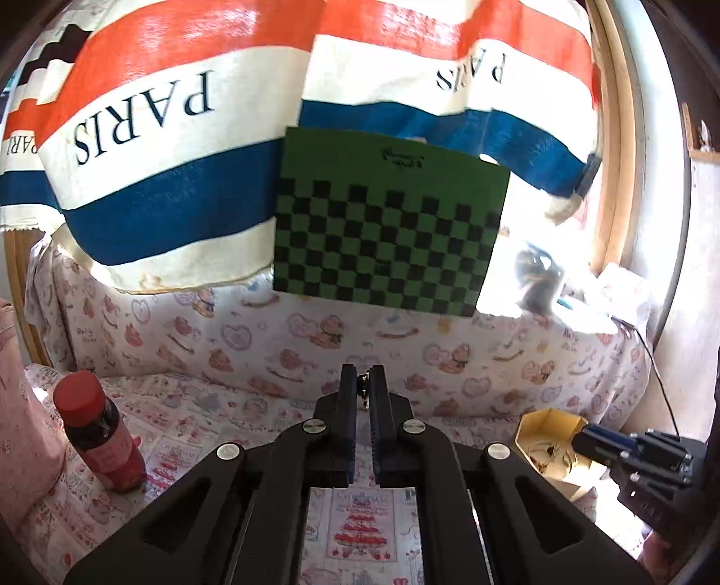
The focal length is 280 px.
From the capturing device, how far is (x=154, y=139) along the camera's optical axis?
4.98 inches

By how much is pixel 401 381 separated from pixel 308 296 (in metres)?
0.131

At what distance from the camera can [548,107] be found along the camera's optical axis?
180 millimetres

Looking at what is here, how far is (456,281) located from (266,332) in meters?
0.182

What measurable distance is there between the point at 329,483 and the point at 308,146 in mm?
195

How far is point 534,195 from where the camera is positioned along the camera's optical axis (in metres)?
0.237

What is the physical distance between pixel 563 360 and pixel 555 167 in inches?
8.88

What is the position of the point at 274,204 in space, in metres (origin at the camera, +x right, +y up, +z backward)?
(-0.064, 0.073, -0.194)

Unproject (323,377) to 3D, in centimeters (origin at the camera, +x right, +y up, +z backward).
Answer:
(-3.6, -8.1, -27.9)

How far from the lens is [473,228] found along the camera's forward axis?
19.3cm

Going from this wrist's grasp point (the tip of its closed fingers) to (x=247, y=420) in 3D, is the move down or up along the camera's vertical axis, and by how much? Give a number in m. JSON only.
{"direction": "down", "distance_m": 0.089}

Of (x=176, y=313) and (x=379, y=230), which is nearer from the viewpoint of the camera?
(x=379, y=230)

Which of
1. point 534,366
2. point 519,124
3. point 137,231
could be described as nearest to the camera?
point 137,231

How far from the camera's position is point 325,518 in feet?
0.544

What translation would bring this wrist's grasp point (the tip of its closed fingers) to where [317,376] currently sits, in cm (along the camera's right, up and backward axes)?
(-4.3, -4.4, -14.7)

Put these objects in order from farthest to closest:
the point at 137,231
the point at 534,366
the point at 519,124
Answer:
the point at 534,366 → the point at 519,124 → the point at 137,231

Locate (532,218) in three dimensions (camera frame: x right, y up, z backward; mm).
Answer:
(180, 84, -236)

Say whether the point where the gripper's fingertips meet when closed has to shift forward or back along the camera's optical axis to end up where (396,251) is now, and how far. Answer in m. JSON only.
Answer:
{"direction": "forward", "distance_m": 0.073}

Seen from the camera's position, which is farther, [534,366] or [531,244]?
[534,366]

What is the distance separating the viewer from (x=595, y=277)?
36.2cm

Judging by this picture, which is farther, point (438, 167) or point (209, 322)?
point (209, 322)

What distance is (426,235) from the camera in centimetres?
19.7

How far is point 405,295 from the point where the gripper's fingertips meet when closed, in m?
0.104

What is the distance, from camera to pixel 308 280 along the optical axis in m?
0.216

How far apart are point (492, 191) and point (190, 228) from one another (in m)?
0.229

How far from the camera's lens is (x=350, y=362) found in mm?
270

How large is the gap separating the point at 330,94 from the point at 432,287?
0.220m
